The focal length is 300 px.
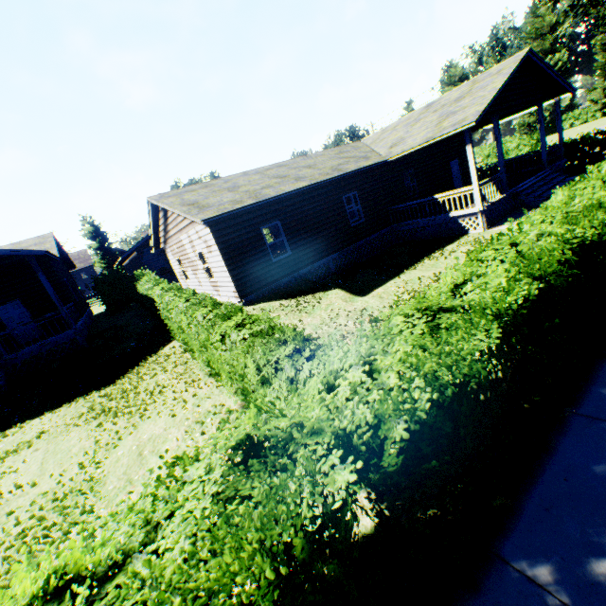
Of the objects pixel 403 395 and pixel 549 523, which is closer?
pixel 403 395

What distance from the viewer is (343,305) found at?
1065cm

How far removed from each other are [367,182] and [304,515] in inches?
654

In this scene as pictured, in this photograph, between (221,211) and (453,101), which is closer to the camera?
(221,211)

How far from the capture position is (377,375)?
295cm

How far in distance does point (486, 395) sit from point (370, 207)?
14692 millimetres

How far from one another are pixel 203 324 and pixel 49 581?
19.1 feet

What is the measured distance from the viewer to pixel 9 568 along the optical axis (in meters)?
4.47

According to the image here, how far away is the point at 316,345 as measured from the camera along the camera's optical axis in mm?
5074

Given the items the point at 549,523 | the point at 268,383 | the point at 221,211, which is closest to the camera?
the point at 549,523

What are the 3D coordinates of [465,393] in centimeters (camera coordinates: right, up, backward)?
(160, -89, -299)

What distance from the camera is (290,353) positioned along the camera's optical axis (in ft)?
18.8

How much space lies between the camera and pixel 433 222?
1541 centimetres

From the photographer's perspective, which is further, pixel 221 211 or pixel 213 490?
pixel 221 211

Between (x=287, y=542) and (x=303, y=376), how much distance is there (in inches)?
100

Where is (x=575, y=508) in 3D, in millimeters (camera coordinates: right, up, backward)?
(2685, -2031, -2988)

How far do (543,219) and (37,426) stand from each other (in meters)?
13.4

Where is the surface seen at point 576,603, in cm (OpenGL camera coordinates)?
(218, -240, -242)

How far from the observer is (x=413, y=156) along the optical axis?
18141 mm

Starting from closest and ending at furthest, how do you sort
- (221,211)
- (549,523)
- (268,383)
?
(549,523)
(268,383)
(221,211)

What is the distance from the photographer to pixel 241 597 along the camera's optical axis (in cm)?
186

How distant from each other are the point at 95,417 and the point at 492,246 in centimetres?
1036

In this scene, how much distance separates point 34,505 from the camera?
579cm
